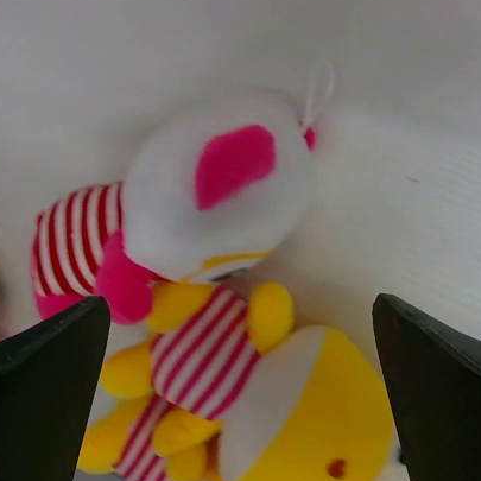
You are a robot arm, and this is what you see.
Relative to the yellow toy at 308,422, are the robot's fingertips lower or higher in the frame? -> Higher.
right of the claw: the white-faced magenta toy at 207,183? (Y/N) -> N.
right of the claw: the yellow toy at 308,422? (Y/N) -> Y.
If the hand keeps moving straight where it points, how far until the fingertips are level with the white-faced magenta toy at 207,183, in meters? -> Approx. 0.054 meters.
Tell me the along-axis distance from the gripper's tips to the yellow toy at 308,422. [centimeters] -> Approx. 0.7 centimeters.
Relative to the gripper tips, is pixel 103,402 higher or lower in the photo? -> Lower.
